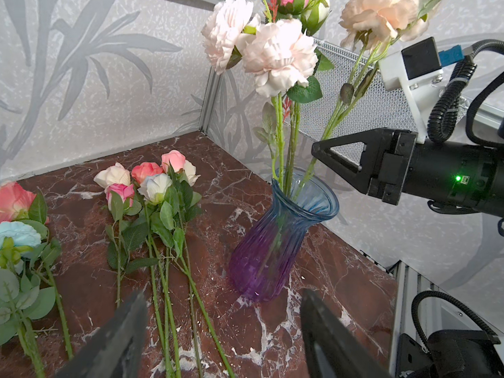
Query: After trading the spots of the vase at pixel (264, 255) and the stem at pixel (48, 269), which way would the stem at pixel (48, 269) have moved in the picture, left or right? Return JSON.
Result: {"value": "right"}
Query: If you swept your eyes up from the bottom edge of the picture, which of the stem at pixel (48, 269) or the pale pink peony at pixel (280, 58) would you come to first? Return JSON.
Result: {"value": "the stem"}
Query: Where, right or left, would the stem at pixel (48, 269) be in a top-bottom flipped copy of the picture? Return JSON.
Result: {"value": "left"}
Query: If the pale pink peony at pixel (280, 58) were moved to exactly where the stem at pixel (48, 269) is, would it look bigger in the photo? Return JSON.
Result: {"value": "no"}
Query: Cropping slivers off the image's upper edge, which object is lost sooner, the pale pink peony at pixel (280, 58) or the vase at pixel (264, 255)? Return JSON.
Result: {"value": "the pale pink peony"}
